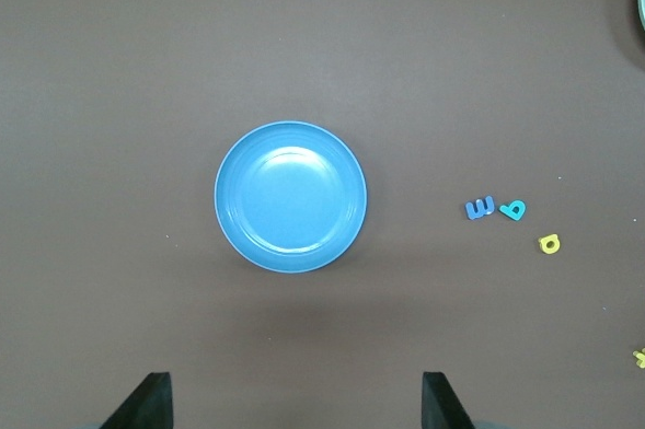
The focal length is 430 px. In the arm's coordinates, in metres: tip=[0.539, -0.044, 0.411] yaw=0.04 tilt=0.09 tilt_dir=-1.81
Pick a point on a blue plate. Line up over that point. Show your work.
Blue plate: at (289, 184)
Going straight down, the gripper lands at: (324, 216)
Error right in the image ~ -0.045 m
Error up in the image ~ 0.043 m
Image right, in the arm's axes = (cos(yaw), sin(yaw)) = (cos(0.04), sin(0.04)) = (0.999, 0.040)
Image up, in the arm's axes = (-sin(yaw), cos(yaw)) = (-0.040, 0.999)
Move = error right * image right + error up * image up = -0.045 * (0.999, 0.040) + 0.043 * (-0.040, 0.999) = (-0.047, 0.041) m
Goal = tip + move = (0.539, -0.044) + (-0.047, 0.041) = (0.492, -0.003) m
Distance to move = sqrt((-0.047)**2 + 0.041**2) = 0.062 m
Lined up before the move (within 0.02 m)? 0.062 >= 0.02, so no
